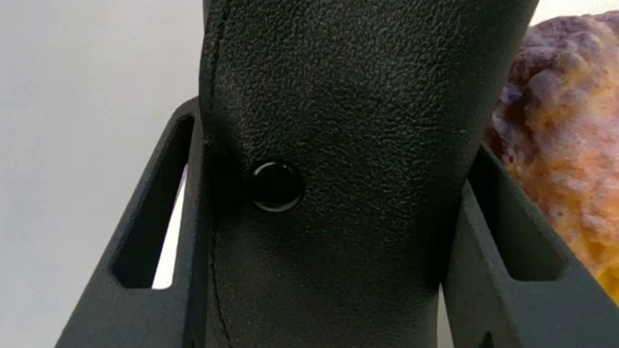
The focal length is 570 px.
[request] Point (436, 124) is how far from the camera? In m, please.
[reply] 0.082 metres from the camera.
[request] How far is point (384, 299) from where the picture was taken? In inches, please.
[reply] Maybe 4.0 inches.
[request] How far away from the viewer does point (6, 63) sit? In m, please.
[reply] About 0.220 metres.
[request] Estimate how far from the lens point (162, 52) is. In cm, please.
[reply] That's 24.7 centimetres.
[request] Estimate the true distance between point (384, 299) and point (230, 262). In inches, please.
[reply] Estimated: 1.1 inches.
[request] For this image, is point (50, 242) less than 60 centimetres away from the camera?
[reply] Yes.
